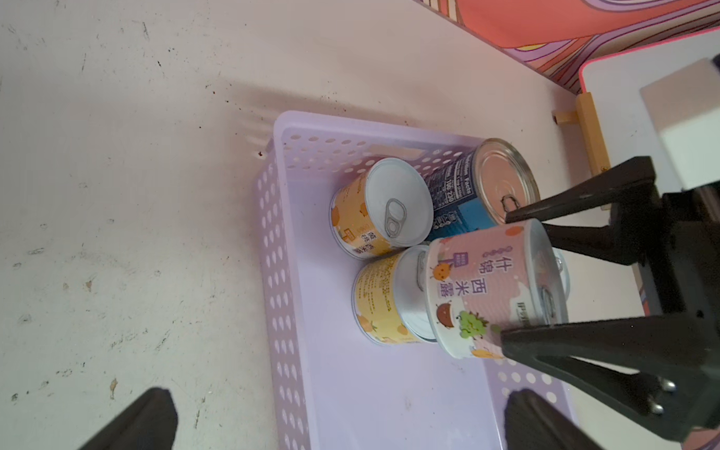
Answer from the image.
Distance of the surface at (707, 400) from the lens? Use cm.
About 14.9 cm
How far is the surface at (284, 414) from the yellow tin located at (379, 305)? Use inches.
About 4.1 in
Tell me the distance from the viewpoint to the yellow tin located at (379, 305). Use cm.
About 29.1 cm
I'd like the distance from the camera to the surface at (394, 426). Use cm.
About 31.5 cm
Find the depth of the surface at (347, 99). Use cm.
About 38.5 cm
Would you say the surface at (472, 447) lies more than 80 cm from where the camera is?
Nope
